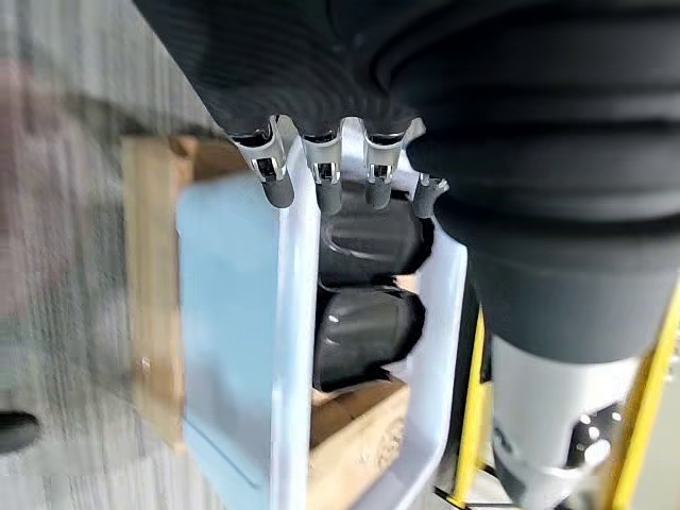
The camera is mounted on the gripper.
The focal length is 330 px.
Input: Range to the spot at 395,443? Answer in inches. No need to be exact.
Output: 22 inches.
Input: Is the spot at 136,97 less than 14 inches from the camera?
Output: No.
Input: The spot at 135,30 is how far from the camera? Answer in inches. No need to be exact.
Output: 22 inches.
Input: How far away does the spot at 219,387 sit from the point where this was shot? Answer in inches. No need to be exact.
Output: 17 inches.
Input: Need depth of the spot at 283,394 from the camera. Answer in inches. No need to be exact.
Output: 11 inches.
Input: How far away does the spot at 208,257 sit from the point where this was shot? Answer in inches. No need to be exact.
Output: 17 inches.
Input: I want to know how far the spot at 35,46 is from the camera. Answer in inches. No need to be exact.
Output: 18 inches.
